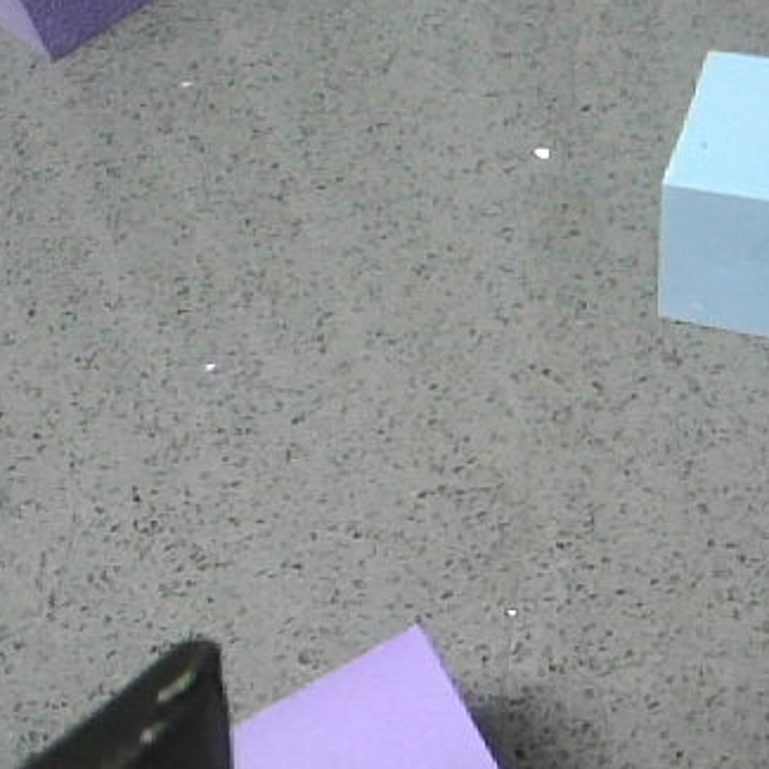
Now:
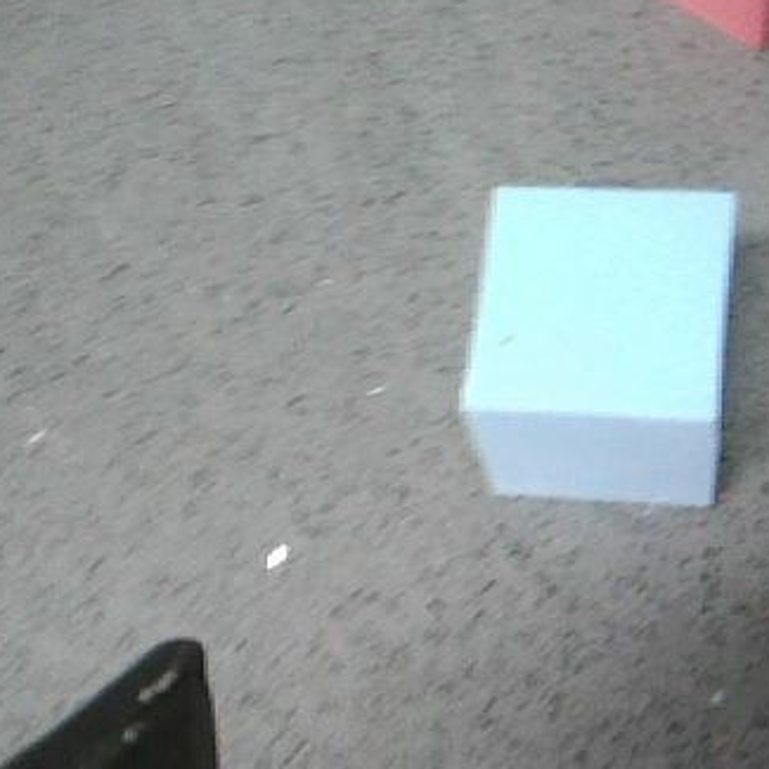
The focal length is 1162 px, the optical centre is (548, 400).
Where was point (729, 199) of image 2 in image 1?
out of view
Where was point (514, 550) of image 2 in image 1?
[668, 357]
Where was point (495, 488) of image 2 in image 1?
[659, 312]
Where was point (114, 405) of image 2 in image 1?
[358, 213]
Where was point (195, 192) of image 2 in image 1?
[448, 82]
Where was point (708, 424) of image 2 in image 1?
out of view
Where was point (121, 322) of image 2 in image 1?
[374, 159]
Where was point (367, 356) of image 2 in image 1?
[569, 208]
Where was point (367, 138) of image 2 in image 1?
[594, 65]
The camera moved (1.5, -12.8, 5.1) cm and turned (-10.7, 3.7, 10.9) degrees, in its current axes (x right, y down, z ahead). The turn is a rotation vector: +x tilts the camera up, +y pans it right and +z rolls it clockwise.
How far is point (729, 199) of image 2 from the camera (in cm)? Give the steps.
Same point in image 1: out of view, so can't triangulate
Estimated depth ≈ 28.2 cm
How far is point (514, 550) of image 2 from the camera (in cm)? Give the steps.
Same point in image 1: (668, 357)
Lens distortion: small
Corrected for the turn = (668, 357) rotated by (10.7, -3.7, -10.9) degrees = (563, 122)
Parallax in y = 122 - 550 = -428 px
Pixels from centre = 122 - 400 = -278 px
Depth = (focal length · move down - pixels from centre · move ahead) / parallax = (1162 · (-12.8) - (-278) · 5.1) / (-428) = (-14873.6 - (-1417.8)) / (-428) = -13455.8 / (-428) = 31.4 cm
